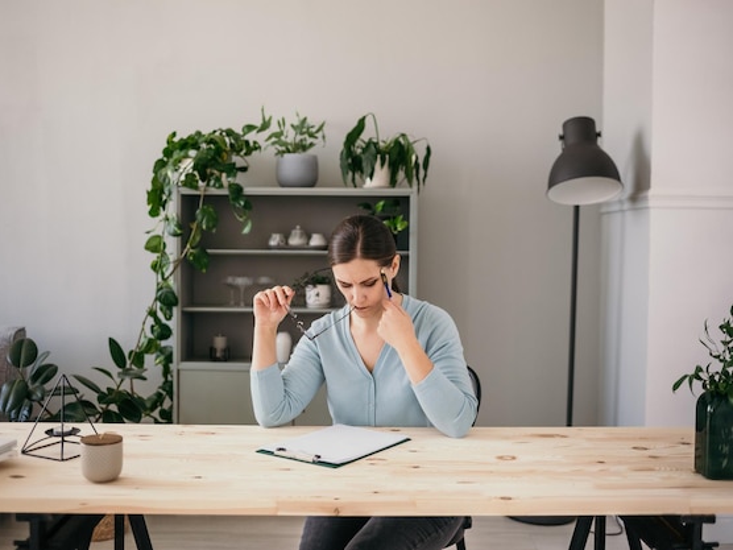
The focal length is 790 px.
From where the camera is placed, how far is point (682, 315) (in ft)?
11.0

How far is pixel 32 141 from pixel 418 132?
6.59 feet

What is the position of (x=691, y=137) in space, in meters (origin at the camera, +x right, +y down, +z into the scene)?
(1.36, -0.57, 3.31)

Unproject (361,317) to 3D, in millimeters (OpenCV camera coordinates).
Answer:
(-13, 121, 2266)

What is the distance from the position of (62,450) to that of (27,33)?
2.98m

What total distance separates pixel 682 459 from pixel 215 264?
276 centimetres

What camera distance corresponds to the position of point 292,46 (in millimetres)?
4077

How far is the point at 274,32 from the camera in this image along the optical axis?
13.4ft

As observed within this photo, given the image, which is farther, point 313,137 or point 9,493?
point 313,137

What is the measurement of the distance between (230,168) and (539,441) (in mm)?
2179

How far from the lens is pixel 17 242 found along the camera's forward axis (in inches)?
162

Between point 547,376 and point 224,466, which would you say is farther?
point 547,376

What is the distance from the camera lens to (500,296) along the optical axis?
415 cm

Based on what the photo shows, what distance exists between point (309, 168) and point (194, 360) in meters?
1.12

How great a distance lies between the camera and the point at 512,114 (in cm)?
411

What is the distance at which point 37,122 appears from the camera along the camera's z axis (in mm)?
4091

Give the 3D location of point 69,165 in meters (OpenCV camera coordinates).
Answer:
(-1.55, -0.57, 4.10)

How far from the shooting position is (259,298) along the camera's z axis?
216 cm

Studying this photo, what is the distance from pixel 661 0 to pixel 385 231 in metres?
1.87

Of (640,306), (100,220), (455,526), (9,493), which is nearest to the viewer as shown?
(9,493)

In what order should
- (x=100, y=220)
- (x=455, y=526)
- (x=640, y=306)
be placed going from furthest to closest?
(x=100, y=220)
(x=640, y=306)
(x=455, y=526)

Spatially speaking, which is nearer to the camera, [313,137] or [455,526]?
[455,526]

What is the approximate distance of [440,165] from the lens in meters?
4.12
